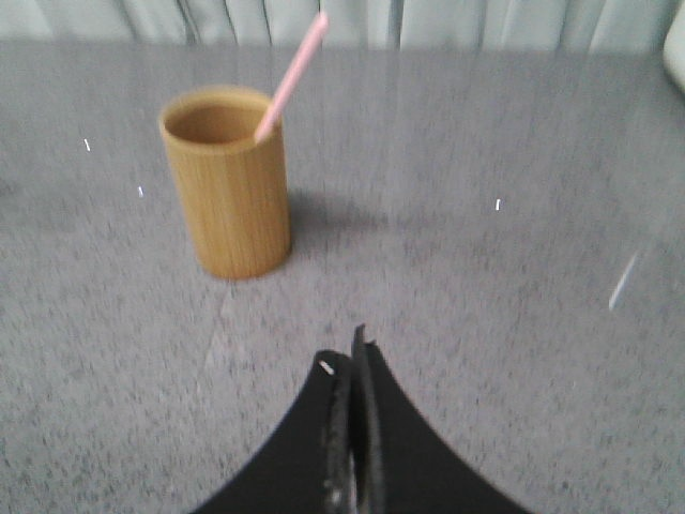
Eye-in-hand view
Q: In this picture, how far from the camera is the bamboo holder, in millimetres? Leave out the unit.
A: 345
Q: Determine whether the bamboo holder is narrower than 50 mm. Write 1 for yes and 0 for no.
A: 0
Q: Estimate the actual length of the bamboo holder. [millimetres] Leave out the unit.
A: 144
